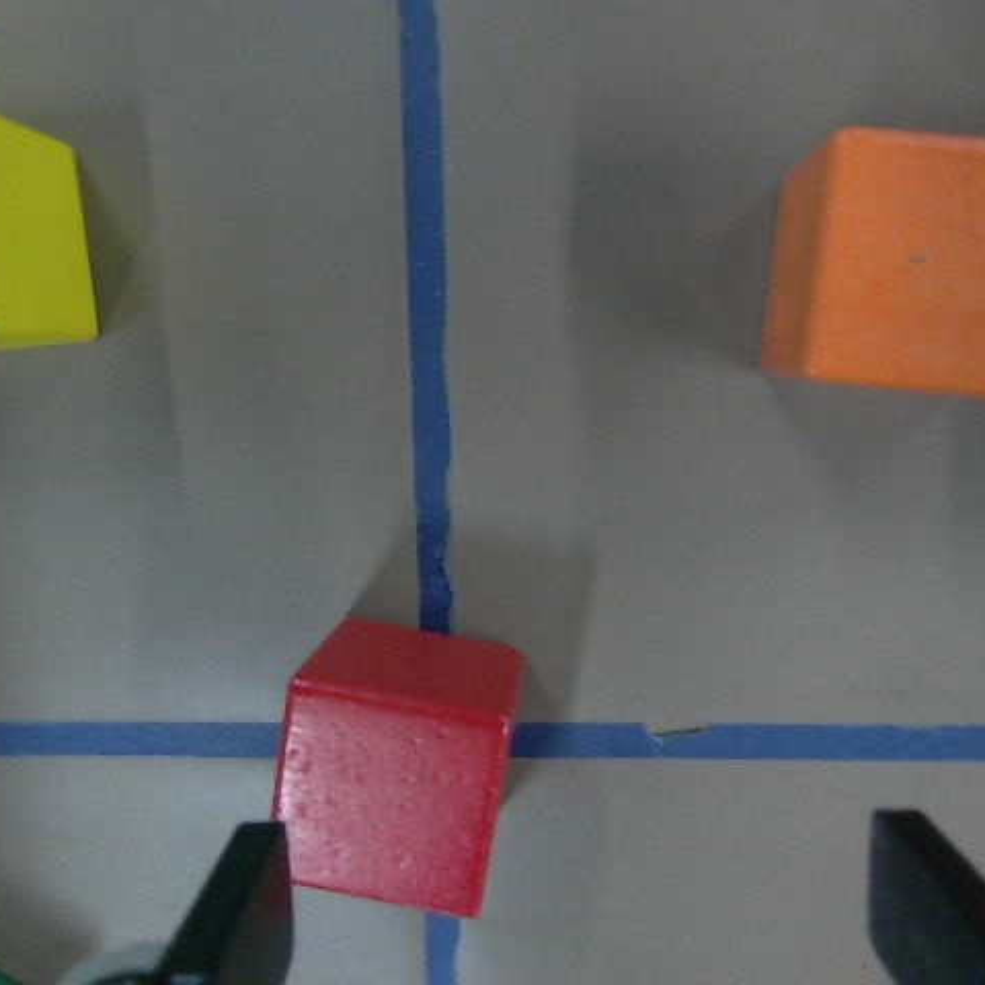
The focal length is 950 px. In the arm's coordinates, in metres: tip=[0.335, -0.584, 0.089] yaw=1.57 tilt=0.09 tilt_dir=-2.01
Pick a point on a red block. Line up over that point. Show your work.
Red block: pixel (401, 713)
Where the gripper would land: (578, 685)
Offset right in the image ≈ -0.038 m
Offset up in the image ≈ 0.007 m (measured parallel to the ground, though from here the point appears below the landing spot)
Image right, in the arm's axes = (cos(yaw), sin(yaw)) = (cos(1.57), sin(1.57)) = (0.001, 1.000)
Image up, in the arm's axes = (-sin(yaw), cos(yaw)) = (-1.000, 0.001)
Move = offset right × image right + offset up × image up = -0.038 × (0.001, 1.000) + 0.007 × (-1.000, 0.001) = (-0.007, -0.038) m
Target = tip + move = (0.335, -0.584) + (-0.007, -0.038) = (0.328, -0.622) m
Distance to move = √((-0.007)² + (-0.038)²) = 0.039 m
Lined up before moving (within 0.02 m)? 0.039 ≥ 0.02, so no
